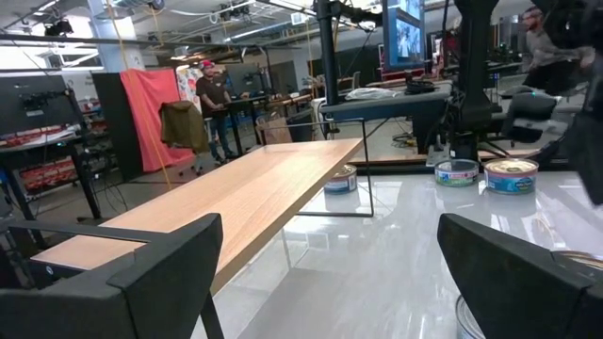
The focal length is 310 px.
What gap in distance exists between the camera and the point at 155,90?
4.90 m

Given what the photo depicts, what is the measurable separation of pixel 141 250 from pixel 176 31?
18.283 ft

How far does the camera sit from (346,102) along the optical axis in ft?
3.95

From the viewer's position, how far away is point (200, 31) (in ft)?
15.65

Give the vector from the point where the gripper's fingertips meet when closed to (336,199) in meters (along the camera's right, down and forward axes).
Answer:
(0.060, 0.038, 0.550)

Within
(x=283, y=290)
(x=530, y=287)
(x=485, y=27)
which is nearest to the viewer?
(x=530, y=287)

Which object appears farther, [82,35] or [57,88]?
[82,35]

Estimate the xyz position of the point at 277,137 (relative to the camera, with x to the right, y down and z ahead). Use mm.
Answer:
(-272, -354, 3122)

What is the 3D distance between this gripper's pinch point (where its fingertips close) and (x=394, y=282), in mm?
312

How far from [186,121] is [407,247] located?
4.52 meters

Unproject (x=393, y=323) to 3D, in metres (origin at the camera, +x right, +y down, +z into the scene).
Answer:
(0.093, 0.158, 0.318)

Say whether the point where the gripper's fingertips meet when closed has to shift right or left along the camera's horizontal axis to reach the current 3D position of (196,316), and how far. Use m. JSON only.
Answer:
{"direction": "left", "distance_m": 0.041}

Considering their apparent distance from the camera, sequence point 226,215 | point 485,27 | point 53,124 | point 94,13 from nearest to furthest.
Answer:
point 226,215
point 485,27
point 53,124
point 94,13

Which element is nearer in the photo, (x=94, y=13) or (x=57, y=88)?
(x=57, y=88)

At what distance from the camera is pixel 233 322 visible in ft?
1.18

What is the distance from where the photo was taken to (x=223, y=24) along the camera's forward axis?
185.50 inches

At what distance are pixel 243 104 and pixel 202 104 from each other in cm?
60.6

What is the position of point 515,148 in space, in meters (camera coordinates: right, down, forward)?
(0.518, -0.060, 0.740)

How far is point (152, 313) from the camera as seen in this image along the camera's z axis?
0.07 metres

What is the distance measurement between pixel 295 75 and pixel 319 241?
15.005 feet

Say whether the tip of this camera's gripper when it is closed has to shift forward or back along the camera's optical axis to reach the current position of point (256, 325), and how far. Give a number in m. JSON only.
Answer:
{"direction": "forward", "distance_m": 0.238}

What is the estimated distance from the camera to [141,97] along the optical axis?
4.70 meters

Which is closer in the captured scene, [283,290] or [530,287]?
[530,287]

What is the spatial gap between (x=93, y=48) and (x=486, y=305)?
231.03 inches

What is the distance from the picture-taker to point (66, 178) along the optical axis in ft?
13.08

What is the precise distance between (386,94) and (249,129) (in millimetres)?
3877

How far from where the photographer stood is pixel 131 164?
4.51m
